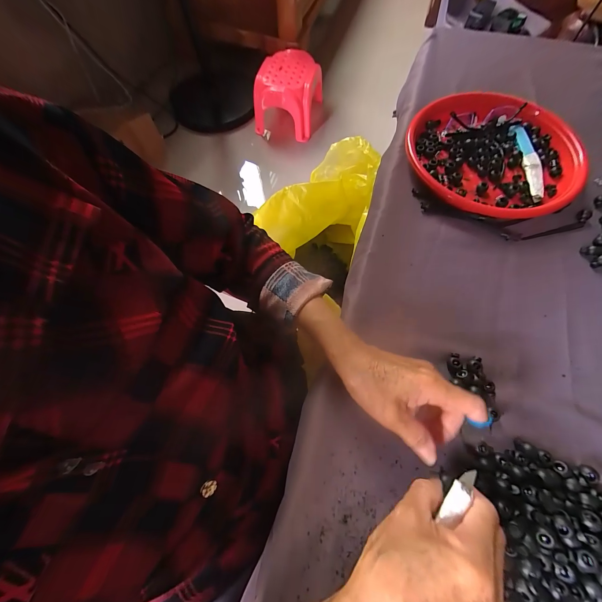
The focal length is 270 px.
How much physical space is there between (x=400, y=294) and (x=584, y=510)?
26.4 cm

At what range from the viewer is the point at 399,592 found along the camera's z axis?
0.577 feet

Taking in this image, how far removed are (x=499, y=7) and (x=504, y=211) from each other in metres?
1.560

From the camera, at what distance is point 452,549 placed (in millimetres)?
182

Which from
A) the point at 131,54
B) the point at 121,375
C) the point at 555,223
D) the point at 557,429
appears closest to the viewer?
the point at 121,375

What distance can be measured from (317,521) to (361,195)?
55.2 centimetres

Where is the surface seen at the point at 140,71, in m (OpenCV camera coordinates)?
(-0.661, -0.946, 1.108)

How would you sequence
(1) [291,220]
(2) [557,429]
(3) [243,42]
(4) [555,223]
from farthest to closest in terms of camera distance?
(3) [243,42], (1) [291,220], (4) [555,223], (2) [557,429]

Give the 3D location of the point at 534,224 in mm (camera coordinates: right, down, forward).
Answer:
(345, -113, 396)

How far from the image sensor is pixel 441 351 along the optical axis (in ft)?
1.071

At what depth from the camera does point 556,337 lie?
13.05 inches

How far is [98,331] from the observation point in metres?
0.156

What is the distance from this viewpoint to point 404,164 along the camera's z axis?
44.6 cm

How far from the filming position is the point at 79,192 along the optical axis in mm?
158

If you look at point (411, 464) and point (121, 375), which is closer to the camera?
point (121, 375)

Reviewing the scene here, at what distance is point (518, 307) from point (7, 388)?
475mm

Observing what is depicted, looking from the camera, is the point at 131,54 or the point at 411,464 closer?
the point at 411,464

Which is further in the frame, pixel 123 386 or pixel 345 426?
pixel 345 426

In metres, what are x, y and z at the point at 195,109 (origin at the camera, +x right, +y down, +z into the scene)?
(-0.458, -0.837, 1.171)

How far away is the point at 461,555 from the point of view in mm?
178

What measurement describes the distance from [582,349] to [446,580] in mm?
317

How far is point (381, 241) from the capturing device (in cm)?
39.2

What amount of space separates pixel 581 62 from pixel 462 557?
0.943m
